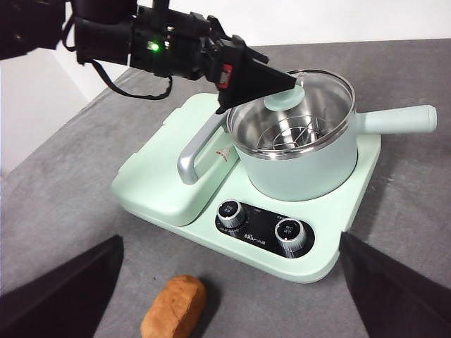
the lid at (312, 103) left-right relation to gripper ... Right
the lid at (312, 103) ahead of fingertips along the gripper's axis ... 29.0 cm
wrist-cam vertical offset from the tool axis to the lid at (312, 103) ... 0.4 cm up
